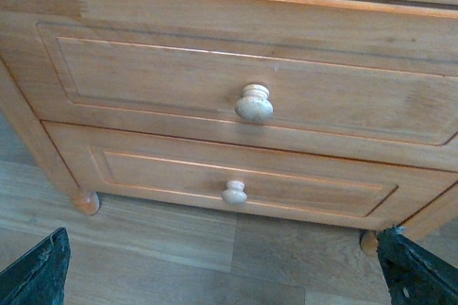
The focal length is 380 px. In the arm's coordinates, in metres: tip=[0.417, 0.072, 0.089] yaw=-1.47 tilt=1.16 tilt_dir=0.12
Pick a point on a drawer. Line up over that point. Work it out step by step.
Drawer: pixel (174, 170)
Where the gripper would land: below the image
Offset right in the image: about -0.031 m
Offset up in the image: about 0.173 m
Image right, in the arm's axes = (cos(yaw), sin(yaw)) = (cos(-1.47), sin(-1.47)) = (0.101, -0.995)
Image up, in the arm's axes = (-sin(yaw), cos(yaw)) = (0.995, 0.101)
Move = offset right * image right + offset up * image up = -0.031 * (0.101, -0.995) + 0.173 * (0.995, 0.101) = (0.169, 0.048) m
Target = tip + move = (0.417, 0.072) + (0.169, 0.048) = (0.586, 0.120) m
Distance to move = sqrt(0.169^2 + 0.048^2) = 0.176 m
Lined up already (within 0.02 m)? 0.176 >= 0.02, so no
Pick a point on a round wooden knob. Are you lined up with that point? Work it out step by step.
Round wooden knob: pixel (254, 107)
Where the gripper would land: below the image
Offset right in the image: about 0.032 m
Offset up in the image: about 0.128 m
Image right, in the arm's axes = (cos(yaw), sin(yaw)) = (cos(-1.47), sin(-1.47)) = (0.101, -0.995)
Image up, in the arm's axes = (-sin(yaw), cos(yaw)) = (0.995, 0.101)
Move = offset right * image right + offset up * image up = 0.032 * (0.101, -0.995) + 0.128 * (0.995, 0.101) = (0.131, -0.019) m
Target = tip + move = (0.417, 0.072) + (0.131, -0.019) = (0.548, 0.053) m
Distance to move = sqrt(0.131^2 + (-0.019)^2) = 0.132 m
Lined up (within 0.02 m)? 0.132 >= 0.02, so no
